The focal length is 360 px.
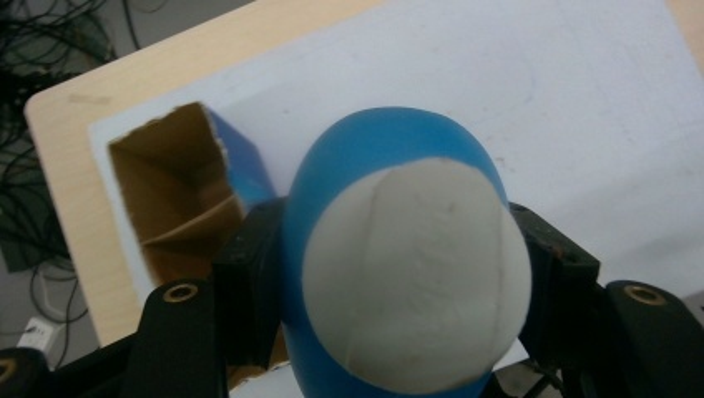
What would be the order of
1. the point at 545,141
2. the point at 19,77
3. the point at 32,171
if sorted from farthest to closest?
the point at 19,77 > the point at 32,171 > the point at 545,141

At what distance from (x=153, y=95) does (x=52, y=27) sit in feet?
3.967

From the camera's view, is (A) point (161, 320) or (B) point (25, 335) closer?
(A) point (161, 320)

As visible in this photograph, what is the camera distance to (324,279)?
6.2cm

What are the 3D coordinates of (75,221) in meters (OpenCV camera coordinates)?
(-0.401, 0.032, 0.518)

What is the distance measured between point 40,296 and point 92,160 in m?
1.054

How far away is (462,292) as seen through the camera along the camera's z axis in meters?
0.058

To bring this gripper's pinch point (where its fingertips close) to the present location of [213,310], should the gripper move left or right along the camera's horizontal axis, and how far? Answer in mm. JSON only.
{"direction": "left", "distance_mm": 34}

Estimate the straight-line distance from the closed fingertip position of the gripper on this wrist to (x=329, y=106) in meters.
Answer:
0.400

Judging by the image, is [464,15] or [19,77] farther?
[19,77]

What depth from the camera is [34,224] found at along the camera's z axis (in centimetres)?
118.5

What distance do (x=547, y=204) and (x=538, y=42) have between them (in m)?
0.218

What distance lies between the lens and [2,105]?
3.990 feet

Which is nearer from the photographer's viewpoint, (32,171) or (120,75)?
(120,75)

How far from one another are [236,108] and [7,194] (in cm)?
122.0

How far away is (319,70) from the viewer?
495mm

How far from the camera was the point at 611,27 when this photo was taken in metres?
0.473

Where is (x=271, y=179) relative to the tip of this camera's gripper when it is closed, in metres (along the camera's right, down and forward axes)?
(-0.118, -0.034, 0.371)

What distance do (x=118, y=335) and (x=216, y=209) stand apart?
1.089ft

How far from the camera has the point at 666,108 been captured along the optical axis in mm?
460

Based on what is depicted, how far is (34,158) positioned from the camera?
1188mm

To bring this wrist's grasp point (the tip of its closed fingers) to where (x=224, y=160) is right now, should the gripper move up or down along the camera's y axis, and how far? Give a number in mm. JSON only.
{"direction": "up", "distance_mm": 43}

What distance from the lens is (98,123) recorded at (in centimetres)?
51.8

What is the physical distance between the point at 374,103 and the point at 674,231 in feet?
1.353

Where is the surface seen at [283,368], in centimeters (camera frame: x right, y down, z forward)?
(-9.0, 22.1, 46.7)

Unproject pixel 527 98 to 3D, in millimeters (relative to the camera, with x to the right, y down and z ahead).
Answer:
(231, -133, 473)

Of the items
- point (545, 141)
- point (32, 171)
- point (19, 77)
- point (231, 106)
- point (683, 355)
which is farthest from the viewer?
point (19, 77)
